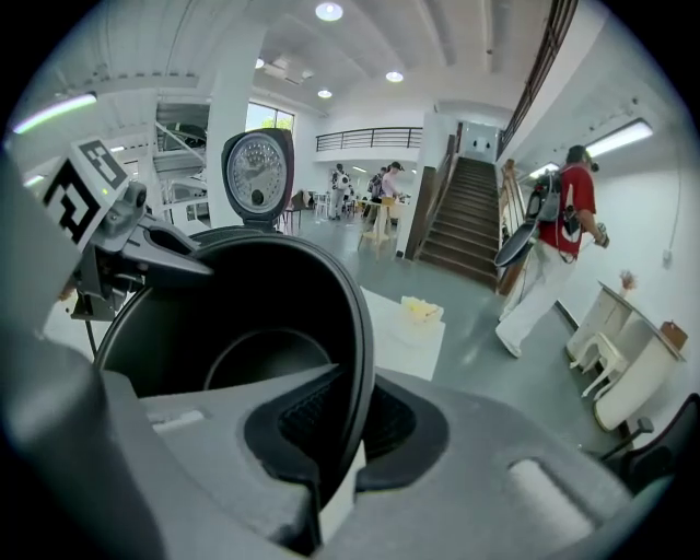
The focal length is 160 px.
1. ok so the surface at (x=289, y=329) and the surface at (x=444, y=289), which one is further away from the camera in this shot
The surface at (x=444, y=289)
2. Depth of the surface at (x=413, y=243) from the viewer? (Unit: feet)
7.2 feet
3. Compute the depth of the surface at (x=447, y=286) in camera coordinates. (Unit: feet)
5.9 feet
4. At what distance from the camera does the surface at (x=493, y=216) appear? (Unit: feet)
7.8 feet
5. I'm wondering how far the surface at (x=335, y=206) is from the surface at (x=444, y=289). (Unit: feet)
12.5 feet
